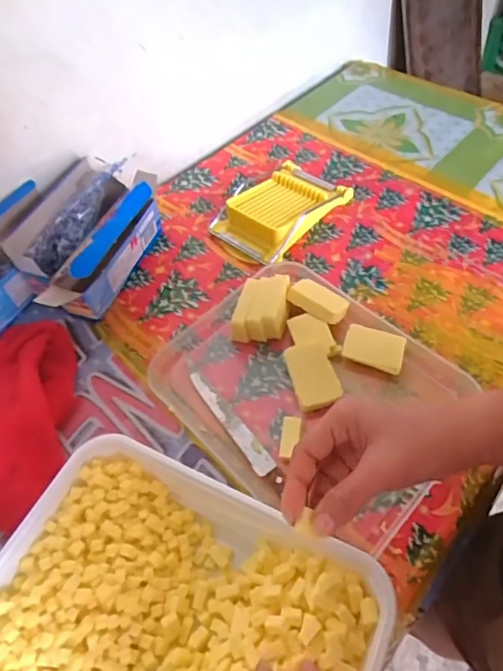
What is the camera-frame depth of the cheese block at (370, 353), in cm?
56.5
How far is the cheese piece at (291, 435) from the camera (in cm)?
51.2
